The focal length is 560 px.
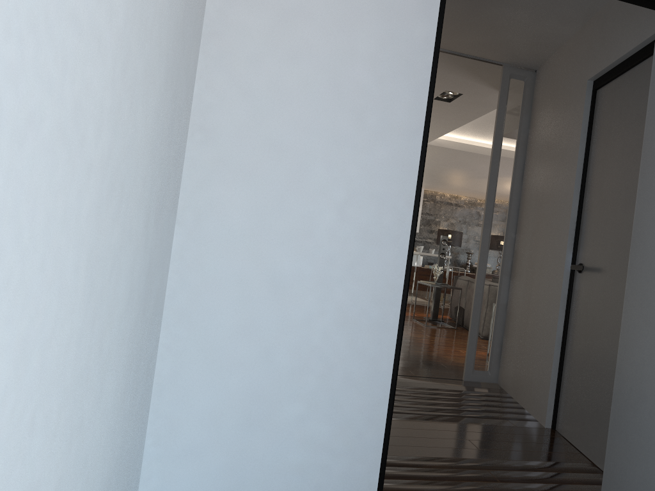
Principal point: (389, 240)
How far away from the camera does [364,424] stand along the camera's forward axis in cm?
192

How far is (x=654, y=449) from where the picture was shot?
74.6 inches

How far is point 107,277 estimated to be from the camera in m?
0.95

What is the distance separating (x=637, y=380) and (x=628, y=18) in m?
1.92

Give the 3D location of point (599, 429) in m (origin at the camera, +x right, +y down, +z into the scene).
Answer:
(1.04, 0.94, 2.79)

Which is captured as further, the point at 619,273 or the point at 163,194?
the point at 619,273

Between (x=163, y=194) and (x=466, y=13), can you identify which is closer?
(x=163, y=194)

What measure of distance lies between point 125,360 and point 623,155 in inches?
101

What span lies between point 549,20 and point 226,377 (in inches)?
117

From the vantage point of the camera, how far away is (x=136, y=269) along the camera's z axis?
1212mm

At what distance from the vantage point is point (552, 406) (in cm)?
334

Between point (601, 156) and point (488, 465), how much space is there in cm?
178

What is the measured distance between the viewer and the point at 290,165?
185 cm

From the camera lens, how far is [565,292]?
3357 mm

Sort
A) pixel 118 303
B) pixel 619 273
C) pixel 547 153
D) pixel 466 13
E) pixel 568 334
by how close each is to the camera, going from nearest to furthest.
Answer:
pixel 118 303 → pixel 619 273 → pixel 568 334 → pixel 466 13 → pixel 547 153

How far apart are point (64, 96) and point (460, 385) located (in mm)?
3871

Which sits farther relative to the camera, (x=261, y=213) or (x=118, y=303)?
(x=261, y=213)

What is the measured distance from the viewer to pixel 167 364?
1.77 meters

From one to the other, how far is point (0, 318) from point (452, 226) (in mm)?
13280

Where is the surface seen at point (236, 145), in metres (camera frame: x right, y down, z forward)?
(-0.49, -0.30, 1.81)

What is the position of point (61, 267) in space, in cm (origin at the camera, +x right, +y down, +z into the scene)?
(-41, 3, 70)

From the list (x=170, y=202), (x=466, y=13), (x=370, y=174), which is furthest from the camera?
(x=466, y=13)

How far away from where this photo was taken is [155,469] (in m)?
1.76
